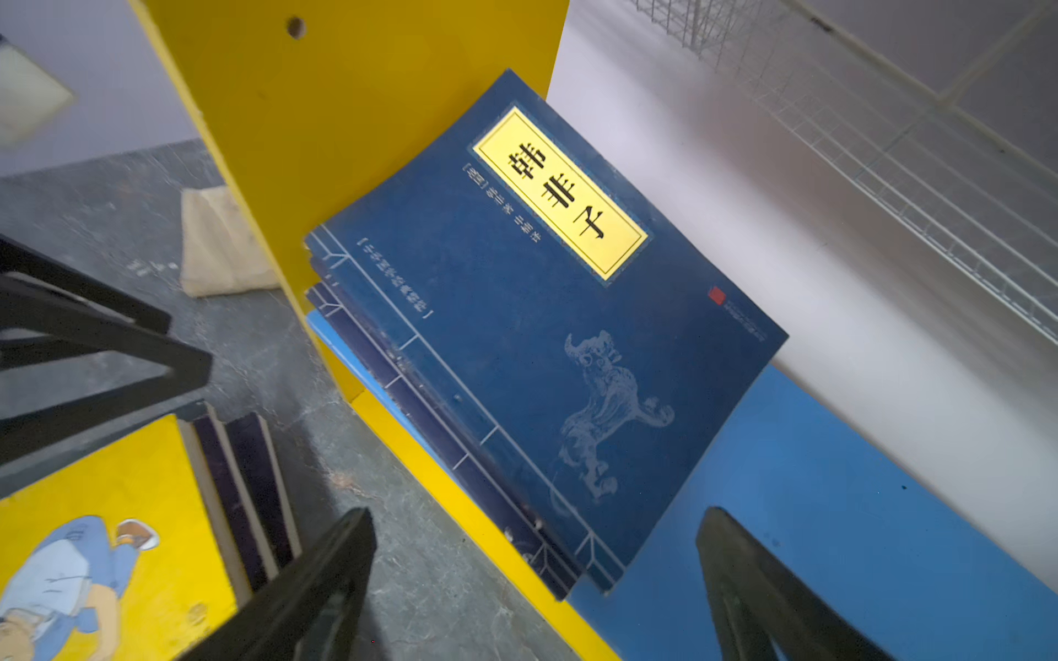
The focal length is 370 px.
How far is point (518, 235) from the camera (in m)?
0.175
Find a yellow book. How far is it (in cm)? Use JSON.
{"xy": [119, 576], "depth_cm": 19.6}
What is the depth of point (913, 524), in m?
0.231
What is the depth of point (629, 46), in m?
0.385
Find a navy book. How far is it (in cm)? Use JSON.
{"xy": [575, 342], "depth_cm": 16.0}
